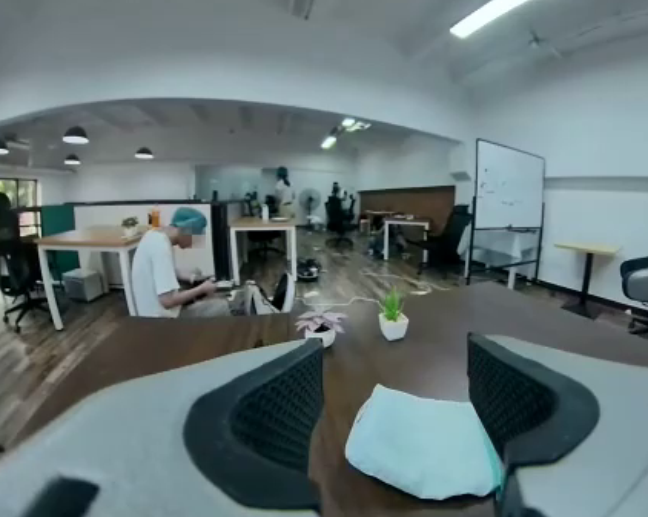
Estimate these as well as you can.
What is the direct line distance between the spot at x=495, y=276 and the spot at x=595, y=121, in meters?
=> My estimate is 2.427 m.
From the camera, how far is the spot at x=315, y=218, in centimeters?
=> It's 520.3 cm away.
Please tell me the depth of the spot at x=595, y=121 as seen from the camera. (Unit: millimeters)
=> Around 1071 mm.
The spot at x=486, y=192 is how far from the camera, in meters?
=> Estimated at 1.766 m.
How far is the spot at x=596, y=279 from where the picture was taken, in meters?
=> Roughly 1.432 m.
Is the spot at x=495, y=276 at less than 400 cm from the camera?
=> Yes
